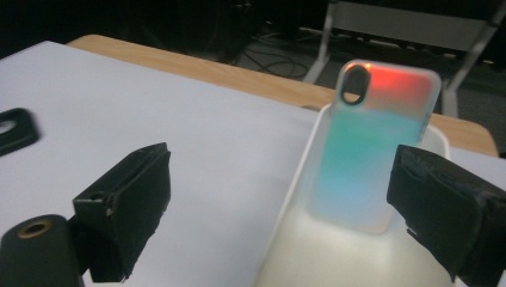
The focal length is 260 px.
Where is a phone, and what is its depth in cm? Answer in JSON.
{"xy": [382, 107], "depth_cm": 20.7}
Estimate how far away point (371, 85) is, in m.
0.20
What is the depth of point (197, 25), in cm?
151.0
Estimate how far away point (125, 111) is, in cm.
36.9
